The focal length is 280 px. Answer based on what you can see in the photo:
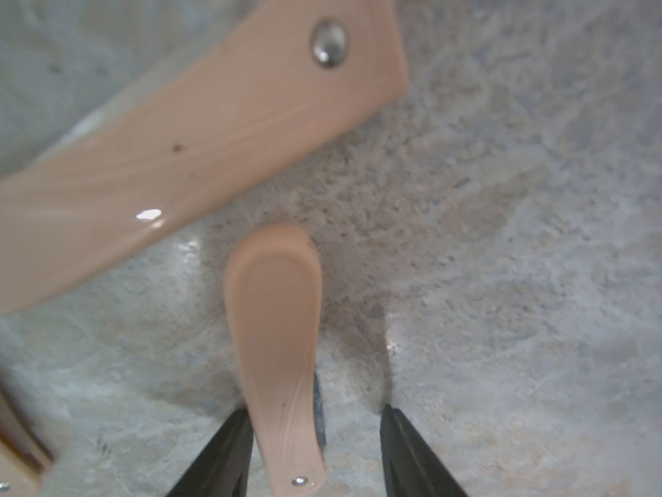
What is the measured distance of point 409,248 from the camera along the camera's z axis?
6.9 cm

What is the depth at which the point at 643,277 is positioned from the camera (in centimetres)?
8.3

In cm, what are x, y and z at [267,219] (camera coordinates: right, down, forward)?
(-1.4, -0.6, 6.2)

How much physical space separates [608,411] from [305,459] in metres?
0.12

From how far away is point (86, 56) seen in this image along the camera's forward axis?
0.05 metres

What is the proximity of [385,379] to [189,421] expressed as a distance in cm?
6.5

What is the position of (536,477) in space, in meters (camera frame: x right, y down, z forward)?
(0.093, 0.098, 0.127)

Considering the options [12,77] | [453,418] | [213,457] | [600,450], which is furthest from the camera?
[600,450]

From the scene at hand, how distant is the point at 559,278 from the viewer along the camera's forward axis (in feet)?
0.26

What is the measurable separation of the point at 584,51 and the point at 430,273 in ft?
0.16

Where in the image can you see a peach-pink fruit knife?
[274,323]

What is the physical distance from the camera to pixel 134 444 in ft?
0.29

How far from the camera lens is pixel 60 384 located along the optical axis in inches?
2.89

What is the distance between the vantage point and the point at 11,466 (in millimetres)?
75

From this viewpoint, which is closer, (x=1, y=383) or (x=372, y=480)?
(x=1, y=383)

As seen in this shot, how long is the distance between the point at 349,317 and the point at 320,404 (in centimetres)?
3.5

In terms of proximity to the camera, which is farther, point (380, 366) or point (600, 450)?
point (600, 450)

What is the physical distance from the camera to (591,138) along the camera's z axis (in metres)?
0.06
